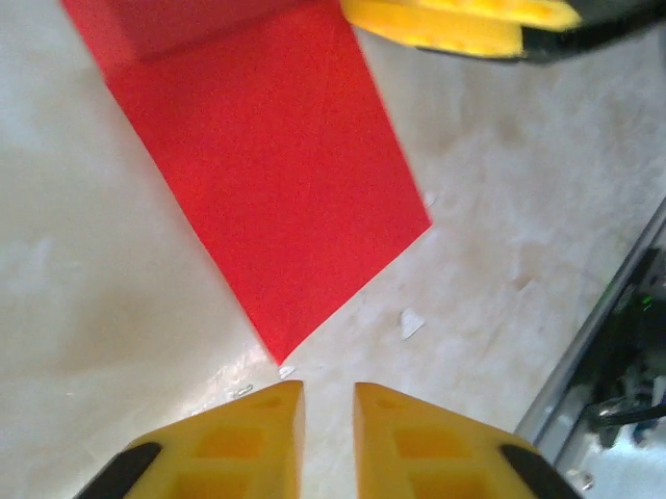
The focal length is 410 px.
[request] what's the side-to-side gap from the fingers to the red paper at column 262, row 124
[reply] Laterally, the red paper at column 262, row 124 lies away from the gripper tips by 2 centimetres to the left.
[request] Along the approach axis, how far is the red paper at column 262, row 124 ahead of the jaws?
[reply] Moving straight along its axis, the tool tip reaches the level of the red paper at column 262, row 124 after 7 centimetres.
